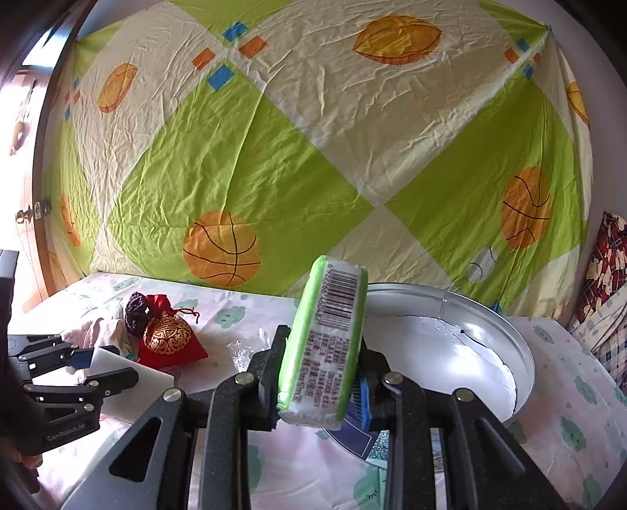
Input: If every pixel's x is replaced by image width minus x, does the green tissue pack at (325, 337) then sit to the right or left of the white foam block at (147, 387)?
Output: Left.
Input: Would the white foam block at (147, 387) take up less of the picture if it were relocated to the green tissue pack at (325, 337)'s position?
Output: No.
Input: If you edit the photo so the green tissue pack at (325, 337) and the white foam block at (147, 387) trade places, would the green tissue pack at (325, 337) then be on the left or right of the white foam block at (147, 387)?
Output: Left.
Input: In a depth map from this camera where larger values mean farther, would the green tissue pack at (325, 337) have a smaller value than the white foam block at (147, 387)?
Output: Yes.
